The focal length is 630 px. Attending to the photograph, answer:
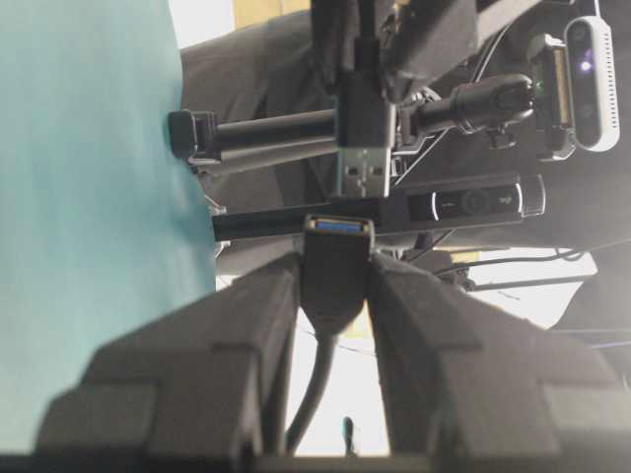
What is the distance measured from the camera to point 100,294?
35.1 centimetres

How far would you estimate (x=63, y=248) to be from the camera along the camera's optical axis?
0.322 meters

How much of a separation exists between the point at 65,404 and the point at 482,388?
47mm

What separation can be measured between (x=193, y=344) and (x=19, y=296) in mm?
232

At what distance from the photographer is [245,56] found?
3.478 feet

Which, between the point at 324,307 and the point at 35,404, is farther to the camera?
the point at 35,404

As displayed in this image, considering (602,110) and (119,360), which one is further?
(602,110)

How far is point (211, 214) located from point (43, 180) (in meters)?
0.203

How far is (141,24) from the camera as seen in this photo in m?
0.440

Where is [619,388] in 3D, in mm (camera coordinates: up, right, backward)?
(-18, 37, -73)

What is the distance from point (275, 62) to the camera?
1.029 m

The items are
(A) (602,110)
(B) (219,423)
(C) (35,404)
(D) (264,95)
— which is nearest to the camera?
(B) (219,423)

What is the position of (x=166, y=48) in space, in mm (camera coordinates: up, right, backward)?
(140, -105, -477)

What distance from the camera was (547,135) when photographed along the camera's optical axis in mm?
439

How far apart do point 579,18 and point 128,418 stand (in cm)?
44.1

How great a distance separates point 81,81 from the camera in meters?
0.356

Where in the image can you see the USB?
(361,168)

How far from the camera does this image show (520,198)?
442 millimetres
